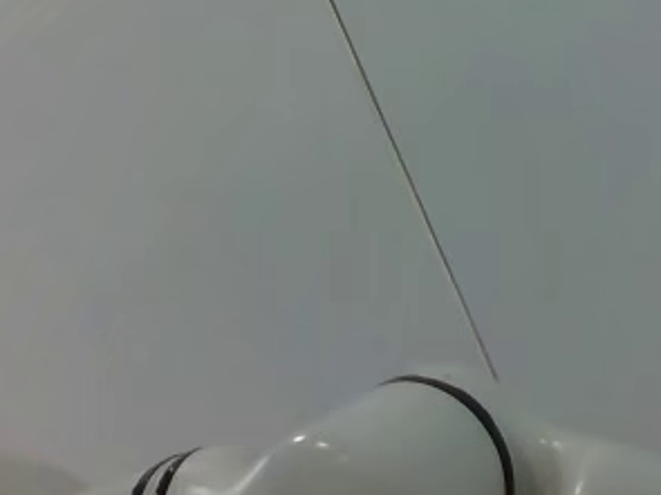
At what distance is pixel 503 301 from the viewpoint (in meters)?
0.932

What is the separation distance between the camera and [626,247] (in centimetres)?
94.1

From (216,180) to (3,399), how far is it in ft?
0.652

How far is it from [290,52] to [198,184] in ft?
0.377

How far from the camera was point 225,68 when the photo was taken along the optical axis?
955 mm

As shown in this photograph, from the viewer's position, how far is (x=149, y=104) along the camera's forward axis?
0.948 m

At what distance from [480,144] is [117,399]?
0.992 feet

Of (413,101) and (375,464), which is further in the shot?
(413,101)

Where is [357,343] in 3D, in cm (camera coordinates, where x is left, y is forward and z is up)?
(-1.8, 92.4, -6.5)

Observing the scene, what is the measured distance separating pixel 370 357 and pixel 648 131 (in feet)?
0.845

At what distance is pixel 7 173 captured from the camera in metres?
0.934

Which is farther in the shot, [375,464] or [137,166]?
[137,166]

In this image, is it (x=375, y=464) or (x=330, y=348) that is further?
(x=330, y=348)

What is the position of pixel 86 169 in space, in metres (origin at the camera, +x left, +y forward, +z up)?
(0.165, 0.938, 0.054)

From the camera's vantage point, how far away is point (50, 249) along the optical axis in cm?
92.6

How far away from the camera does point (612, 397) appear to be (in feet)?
3.027

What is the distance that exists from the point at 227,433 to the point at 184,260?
0.119 meters

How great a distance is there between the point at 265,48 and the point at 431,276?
200 millimetres

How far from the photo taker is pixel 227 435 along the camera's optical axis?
909 mm

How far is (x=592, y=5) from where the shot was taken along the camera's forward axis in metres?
0.972

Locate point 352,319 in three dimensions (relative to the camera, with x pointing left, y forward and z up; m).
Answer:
(-0.015, 0.927, -0.049)
